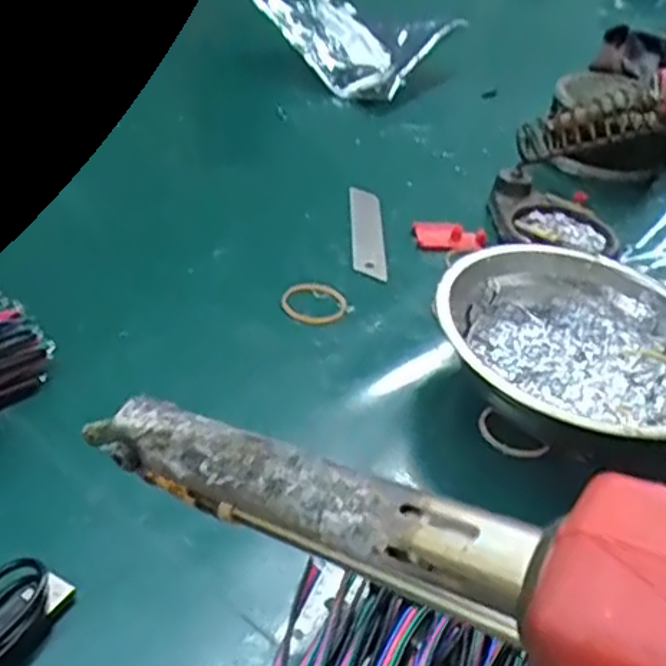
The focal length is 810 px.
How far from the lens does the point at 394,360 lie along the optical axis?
1.243 ft

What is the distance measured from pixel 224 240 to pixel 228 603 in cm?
25.4

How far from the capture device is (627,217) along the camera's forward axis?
0.531 m

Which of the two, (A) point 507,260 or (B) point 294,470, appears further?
(A) point 507,260

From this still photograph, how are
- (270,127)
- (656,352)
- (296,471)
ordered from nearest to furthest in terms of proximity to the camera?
(296,471), (656,352), (270,127)

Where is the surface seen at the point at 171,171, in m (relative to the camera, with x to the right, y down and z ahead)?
(-0.104, -0.104, 0.525)

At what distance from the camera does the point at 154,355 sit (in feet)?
1.213

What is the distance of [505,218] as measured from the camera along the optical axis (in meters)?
0.490

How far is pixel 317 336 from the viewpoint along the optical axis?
39.0cm

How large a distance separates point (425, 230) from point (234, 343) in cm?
15.5

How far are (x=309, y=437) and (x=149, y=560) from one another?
9.5 centimetres

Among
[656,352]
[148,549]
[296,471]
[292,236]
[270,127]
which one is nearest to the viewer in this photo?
[296,471]

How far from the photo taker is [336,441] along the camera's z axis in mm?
351

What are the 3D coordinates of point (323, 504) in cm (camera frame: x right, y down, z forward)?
(-0.1, 2.7, 12.6)

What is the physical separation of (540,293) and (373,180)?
173 millimetres

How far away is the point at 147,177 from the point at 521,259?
0.250 m

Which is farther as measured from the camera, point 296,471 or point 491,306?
point 491,306

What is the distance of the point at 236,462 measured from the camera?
5.39 inches

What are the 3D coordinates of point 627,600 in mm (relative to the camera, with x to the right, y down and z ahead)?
(34, 31, 93)

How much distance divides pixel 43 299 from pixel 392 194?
229 millimetres

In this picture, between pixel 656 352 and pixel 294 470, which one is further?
pixel 656 352

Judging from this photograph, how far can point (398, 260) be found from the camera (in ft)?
1.486

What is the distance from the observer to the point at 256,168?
0.548m
